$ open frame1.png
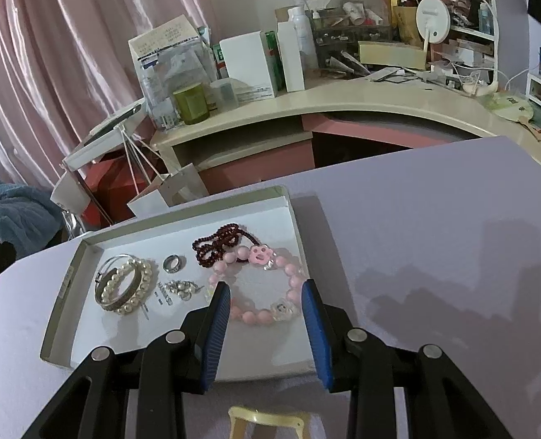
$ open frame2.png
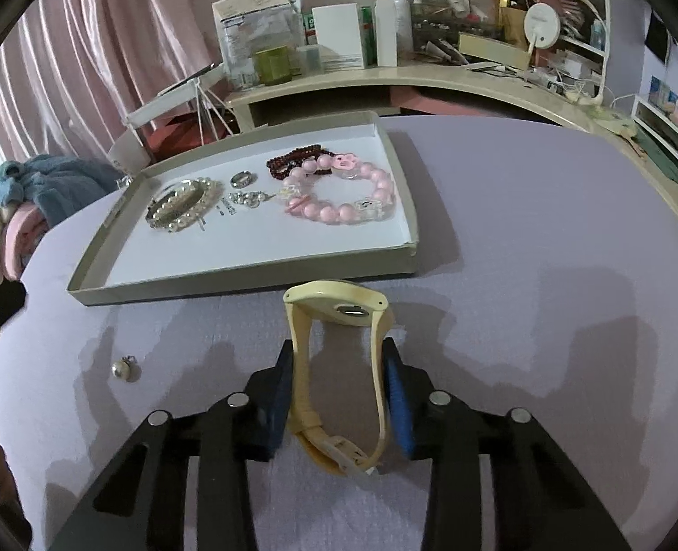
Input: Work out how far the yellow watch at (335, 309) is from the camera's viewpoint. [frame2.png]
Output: 11.9 centimetres
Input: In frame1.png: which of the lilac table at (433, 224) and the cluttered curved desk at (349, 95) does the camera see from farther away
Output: the cluttered curved desk
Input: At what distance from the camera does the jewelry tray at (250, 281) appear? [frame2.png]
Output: 15.2 centimetres
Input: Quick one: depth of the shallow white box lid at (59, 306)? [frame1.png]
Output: 22.1 centimetres
